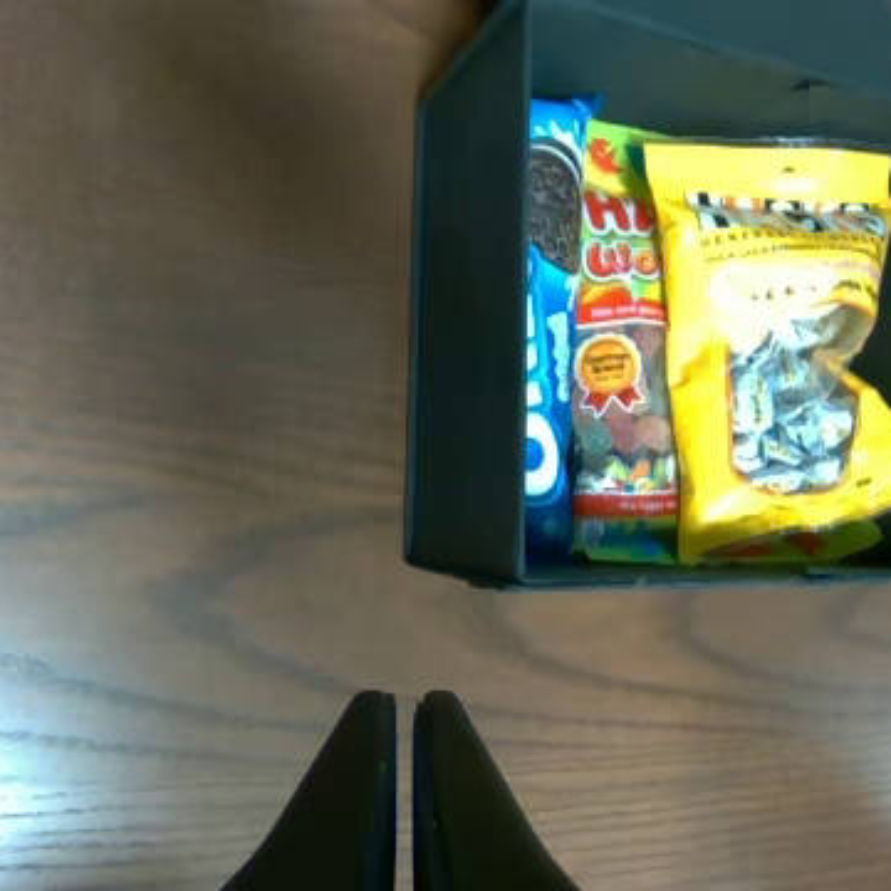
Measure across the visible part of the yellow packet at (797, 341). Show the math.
True size ≈ 15.2 cm
Edge pixels: (780, 144), (814, 528)
Apparent size = sqrt((814 - 780)^2 + (528 - 144)^2) = 386 px
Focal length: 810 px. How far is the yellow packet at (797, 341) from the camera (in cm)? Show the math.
Depth = focal length * true size / apparent size = 810 * 15.2 / 386 = 31.9 cm
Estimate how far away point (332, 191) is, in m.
0.302
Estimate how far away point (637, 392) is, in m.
0.306
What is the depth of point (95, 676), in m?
0.265
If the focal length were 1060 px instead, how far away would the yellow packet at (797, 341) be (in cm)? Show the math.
Depth = focal length * true size / apparent size = 1060 * 15.2 / 386 = 41.7 cm
